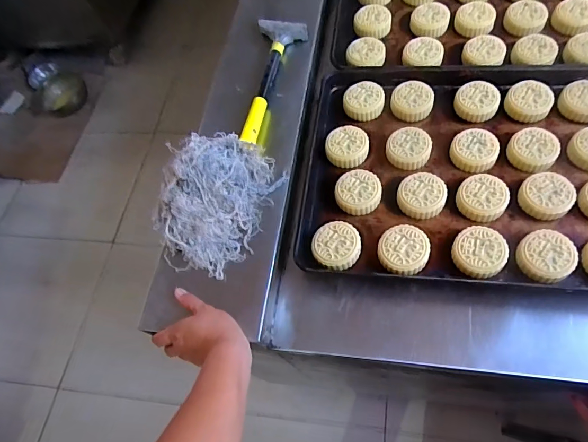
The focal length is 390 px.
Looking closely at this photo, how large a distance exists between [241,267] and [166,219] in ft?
0.42

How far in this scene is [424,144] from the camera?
2.024 ft

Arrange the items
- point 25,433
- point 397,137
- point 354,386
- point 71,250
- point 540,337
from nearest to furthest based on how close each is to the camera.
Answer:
point 540,337 → point 397,137 → point 354,386 → point 25,433 → point 71,250

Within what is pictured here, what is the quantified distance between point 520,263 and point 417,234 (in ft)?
0.47

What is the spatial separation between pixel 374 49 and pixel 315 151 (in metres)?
0.24

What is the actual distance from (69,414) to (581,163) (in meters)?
1.78

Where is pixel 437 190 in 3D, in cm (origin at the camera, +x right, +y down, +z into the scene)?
(21.6, -4.5, 56.8)

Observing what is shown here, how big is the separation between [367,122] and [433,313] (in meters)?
0.35

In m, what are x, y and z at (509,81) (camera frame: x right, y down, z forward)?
(0.372, -0.238, 0.656)

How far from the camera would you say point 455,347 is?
49.5cm

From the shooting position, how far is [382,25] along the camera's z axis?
768 millimetres

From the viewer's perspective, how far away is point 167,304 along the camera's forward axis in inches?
21.25

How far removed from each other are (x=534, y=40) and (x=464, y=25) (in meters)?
0.13

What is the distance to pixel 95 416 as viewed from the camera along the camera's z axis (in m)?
1.55

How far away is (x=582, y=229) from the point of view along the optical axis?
52.4cm

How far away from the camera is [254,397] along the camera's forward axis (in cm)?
115.0

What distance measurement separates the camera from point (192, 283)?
0.56m

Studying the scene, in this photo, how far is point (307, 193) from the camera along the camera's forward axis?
624mm

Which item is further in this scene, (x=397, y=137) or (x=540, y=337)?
(x=397, y=137)

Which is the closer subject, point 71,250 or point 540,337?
point 540,337

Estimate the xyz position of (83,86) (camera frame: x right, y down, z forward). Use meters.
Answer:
(-1.124, -0.714, 2.248)

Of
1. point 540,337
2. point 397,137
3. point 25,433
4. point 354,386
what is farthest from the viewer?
point 25,433

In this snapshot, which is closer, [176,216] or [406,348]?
[406,348]
